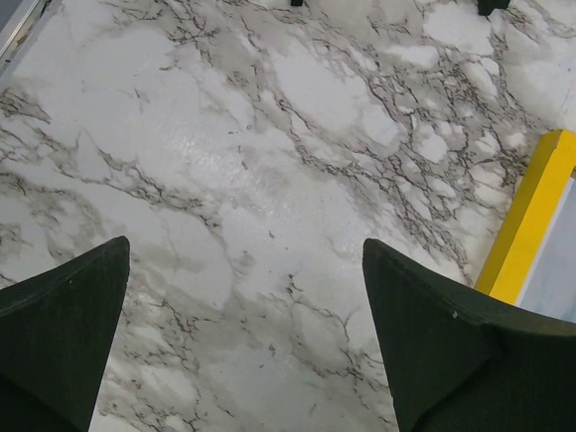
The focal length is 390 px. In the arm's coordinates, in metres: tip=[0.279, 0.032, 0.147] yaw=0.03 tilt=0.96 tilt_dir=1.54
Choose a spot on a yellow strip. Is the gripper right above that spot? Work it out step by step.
Yellow strip: at (508, 265)
Going straight down, the gripper lands at: (237, 239)
Error right in the picture ≈ 0.195 m
Error up in the picture ≈ -0.019 m
Picture right, in the arm's axes = (cos(yaw), sin(yaw)) = (cos(0.03), sin(0.03)) = (1.000, 0.030)
Picture up, in the arm's axes = (-sin(yaw), cos(yaw)) = (-0.030, 1.000)
Move = error right × picture right + error up × picture up = 0.195 × (1.000, 0.030) + (-0.019) × (-0.030, 1.000) = (0.196, -0.013) m
Target = tip + move = (0.279, 0.032) + (0.196, -0.013) = (0.475, 0.019) m
Distance to move = √(0.196² + (-0.013)²) = 0.196 m
Lined up (within 0.02 m)? 0.196 ≥ 0.02, so no
